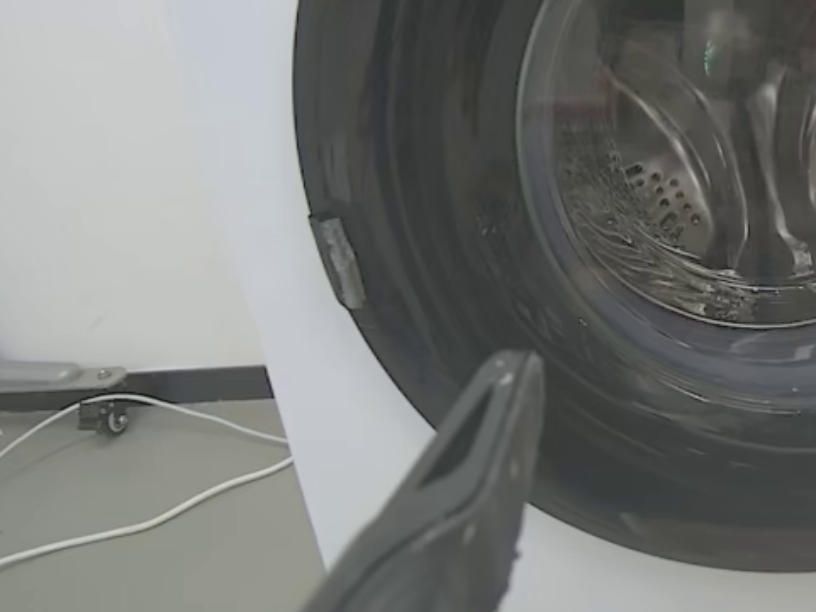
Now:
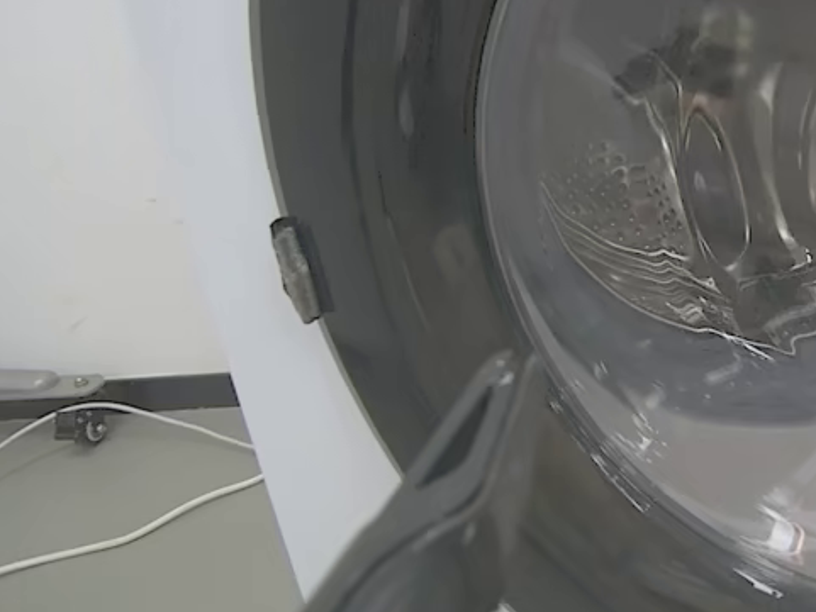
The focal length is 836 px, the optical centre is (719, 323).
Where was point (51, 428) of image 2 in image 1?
[75, 418]
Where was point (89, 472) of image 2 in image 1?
[111, 461]
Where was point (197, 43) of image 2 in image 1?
[244, 49]
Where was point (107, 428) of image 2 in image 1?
[129, 418]
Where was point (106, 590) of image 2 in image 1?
[130, 573]
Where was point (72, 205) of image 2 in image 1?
[98, 203]
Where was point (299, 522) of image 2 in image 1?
[326, 499]
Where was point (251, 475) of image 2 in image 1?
[278, 461]
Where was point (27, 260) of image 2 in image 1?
[54, 255]
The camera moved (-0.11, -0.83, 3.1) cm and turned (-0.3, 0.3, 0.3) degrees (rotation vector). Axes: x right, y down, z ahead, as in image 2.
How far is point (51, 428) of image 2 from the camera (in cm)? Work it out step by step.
In image 1: (75, 418)
Lens distortion: too large to triangulate
Depth by eye ≈ 105.5 cm
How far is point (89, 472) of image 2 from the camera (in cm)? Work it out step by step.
In image 1: (111, 461)
Lens distortion: too large to triangulate
Depth by eye ≈ 98.8 cm
